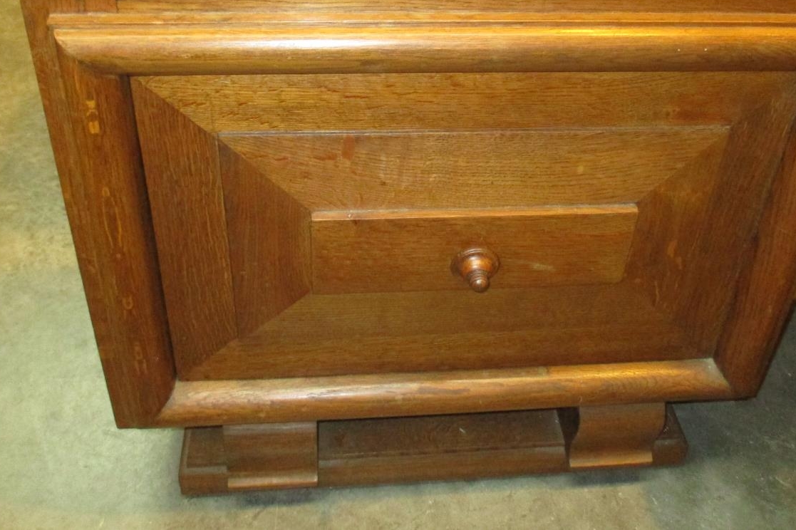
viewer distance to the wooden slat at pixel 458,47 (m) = 1.15
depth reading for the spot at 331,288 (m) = 1.32
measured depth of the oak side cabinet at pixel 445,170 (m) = 1.26
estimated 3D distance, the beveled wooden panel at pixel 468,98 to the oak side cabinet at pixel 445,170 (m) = 0.09
